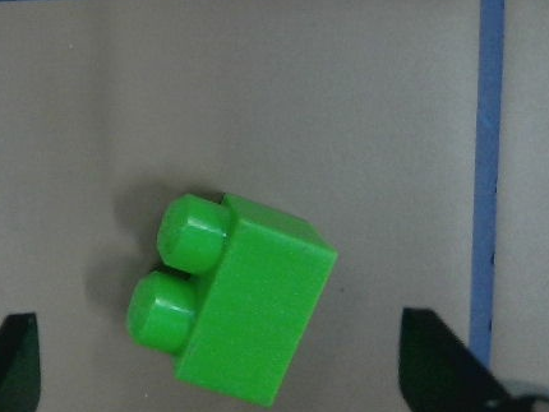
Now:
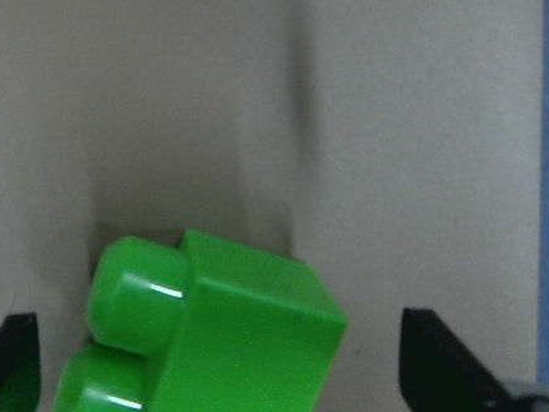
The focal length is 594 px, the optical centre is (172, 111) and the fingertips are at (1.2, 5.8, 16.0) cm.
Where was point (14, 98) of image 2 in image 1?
[112, 96]
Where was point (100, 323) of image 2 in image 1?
[168, 251]
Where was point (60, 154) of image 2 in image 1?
[141, 135]
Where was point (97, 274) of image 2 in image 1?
[166, 218]
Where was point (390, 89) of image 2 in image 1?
[371, 102]
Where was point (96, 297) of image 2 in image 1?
[167, 233]
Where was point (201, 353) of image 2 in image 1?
[238, 274]
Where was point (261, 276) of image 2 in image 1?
[281, 225]
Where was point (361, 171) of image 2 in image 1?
[350, 158]
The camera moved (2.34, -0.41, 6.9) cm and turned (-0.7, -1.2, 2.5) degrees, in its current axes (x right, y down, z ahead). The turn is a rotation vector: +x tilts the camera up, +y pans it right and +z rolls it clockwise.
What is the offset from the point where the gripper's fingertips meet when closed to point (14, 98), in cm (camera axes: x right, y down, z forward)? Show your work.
In image 1: (112, 96)
Lens distortion: small
With the camera's turn undone = (112, 96) rotated by (0.7, 1.2, -2.5) degrees = (124, 91)
Shift in x = 124 - 14 = 110 px
Pixels from centre = 124 - 172 = -48 px
Depth = (focal length · move right - pixels from centre · move ahead) / shift = (594 · 2.34 - (-48) · 6.9) / 110 = (1389.96 - (-331.2)) / 110 = 1721.16 / 110 = 15.6 cm
Right of the camera = (x - centre x) · depth / focal length = (14 - 172) · 15.6 / 594 = -4.1 cm
Down from the camera = (y - centre y) · depth / focal length = (98 - 111) · 15.6 / 594 = -0.3 cm
Offset = (right, down, depth) - fingertips = (-4.1, -0.3, 15.6) - (1.2, 5.8, 16.0) = (-5.3, -6.1, -0.4) cm
Between the fingers? no
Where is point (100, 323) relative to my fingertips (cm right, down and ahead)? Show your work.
In image 1: (168, 251)
Lens distortion: small
With the camera's turn undone = (168, 251) rotated by (0.7, 1.2, -2.5) degrees = (186, 243)
Shift in x = 186 - 100 = 86 px
Pixels from centre = 186 - 172 = 14 px
Depth = (focal length · move right - pixels from centre · move ahead) / shift = (594 · 2.34 - 14 · 6.9) / 86 = (1389.96 - 96.6) / 86 = 1293.36 / 86 = 15.0 cm
Right of the camera = (x - centre x) · depth / focal length = (100 - 172) · 15.0 / 594 = -1.8 cm
Down from the camera = (y - centre y) · depth / focal length = (323 - 111) · 15.0 / 594 = 5.4 cm
Offset = (right, down, depth) - fingertips = (-1.8, 5.4, 15.0) - (1.2, 5.8, 16.0) = (-3.0, -0.4, -1.0) cm
Between the fingers? maybe
